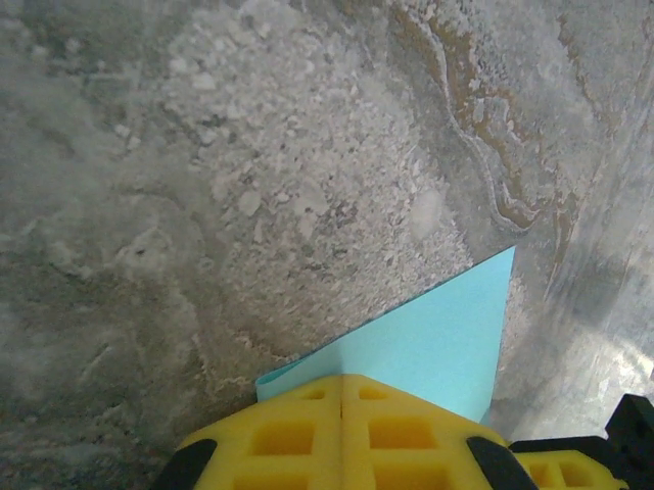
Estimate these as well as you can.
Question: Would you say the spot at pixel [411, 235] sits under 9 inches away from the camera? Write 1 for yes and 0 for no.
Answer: 1

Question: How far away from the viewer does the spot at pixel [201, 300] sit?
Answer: 65 millimeters.

